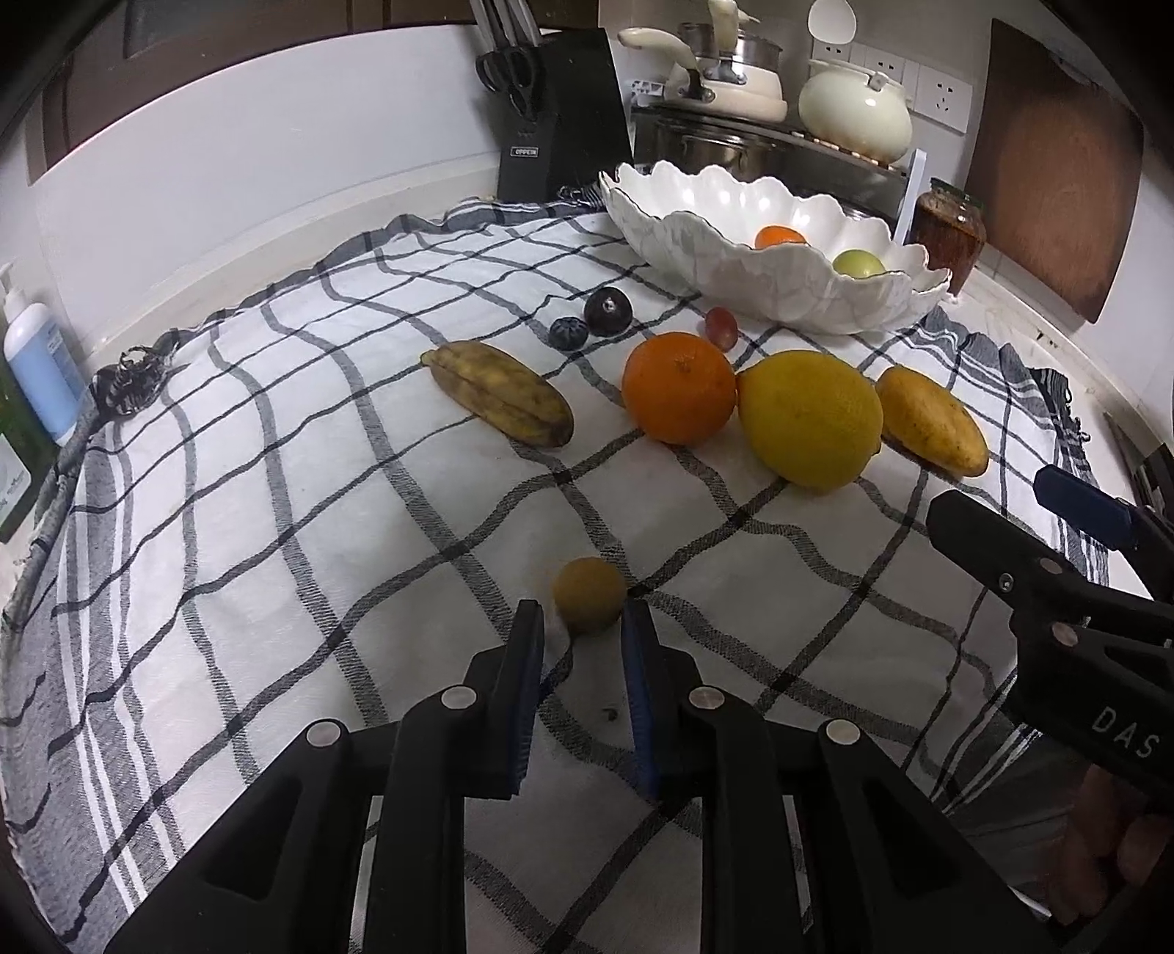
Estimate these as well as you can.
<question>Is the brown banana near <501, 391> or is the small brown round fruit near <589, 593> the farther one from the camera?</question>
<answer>The brown banana.</answer>
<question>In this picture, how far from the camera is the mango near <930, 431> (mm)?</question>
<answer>175 millimetres.</answer>
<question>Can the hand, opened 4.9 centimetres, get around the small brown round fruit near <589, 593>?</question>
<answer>Yes.</answer>
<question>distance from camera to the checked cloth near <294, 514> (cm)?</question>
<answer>16.2 centimetres.</answer>
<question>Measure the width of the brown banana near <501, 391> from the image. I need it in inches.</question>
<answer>1.1 inches.</answer>
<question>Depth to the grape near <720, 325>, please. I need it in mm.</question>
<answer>238 millimetres.</answer>
